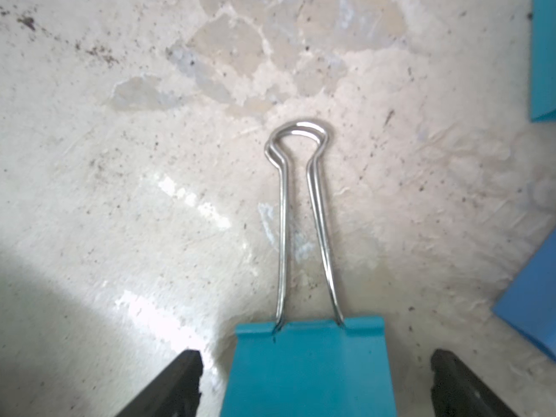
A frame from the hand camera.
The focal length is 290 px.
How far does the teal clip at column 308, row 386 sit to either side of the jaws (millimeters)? left: 3mm
